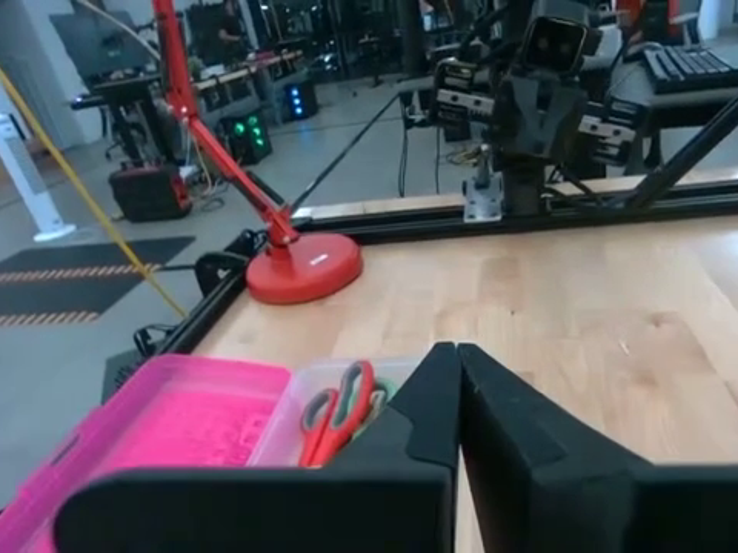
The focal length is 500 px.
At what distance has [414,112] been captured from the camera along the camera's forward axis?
112.9 centimetres

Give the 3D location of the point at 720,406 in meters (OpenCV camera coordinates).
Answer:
(0.252, 0.093, 0.333)

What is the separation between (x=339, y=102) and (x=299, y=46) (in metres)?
0.695

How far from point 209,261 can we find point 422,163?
3161mm

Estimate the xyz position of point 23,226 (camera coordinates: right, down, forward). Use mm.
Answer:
(-2837, -411, 4348)

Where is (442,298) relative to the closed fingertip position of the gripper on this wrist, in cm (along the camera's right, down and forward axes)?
(6.1, 0.4, 43.0)

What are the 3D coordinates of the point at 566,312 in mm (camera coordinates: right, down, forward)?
(193, 35, 471)

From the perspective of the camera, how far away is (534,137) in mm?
366

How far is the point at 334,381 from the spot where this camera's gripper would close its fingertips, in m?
0.310

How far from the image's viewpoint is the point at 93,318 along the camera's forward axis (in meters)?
2.658

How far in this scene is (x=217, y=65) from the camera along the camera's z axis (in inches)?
203.96

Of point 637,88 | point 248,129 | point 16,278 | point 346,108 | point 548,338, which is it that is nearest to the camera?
point 548,338

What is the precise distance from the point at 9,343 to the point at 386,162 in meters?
2.748

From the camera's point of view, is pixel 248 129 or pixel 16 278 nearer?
pixel 16 278

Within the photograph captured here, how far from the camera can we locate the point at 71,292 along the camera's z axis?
3017 millimetres

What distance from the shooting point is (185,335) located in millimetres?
544

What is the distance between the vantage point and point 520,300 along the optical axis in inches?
19.94

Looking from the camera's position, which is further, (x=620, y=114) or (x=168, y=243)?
(x=168, y=243)

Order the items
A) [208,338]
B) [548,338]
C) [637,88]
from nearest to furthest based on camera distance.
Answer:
1. [548,338]
2. [208,338]
3. [637,88]

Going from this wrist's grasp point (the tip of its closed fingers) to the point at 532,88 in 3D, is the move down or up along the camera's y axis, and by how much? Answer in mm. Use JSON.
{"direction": "up", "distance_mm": 175}

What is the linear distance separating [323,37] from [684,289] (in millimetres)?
5526

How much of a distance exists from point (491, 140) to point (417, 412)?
0.387 metres

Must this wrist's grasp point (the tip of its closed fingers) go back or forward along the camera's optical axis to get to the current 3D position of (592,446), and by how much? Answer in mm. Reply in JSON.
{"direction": "back", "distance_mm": 48}

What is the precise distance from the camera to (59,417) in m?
1.960

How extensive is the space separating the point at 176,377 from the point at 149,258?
307.0cm

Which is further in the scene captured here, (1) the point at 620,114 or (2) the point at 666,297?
(2) the point at 666,297

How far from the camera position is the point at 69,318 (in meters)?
2.708
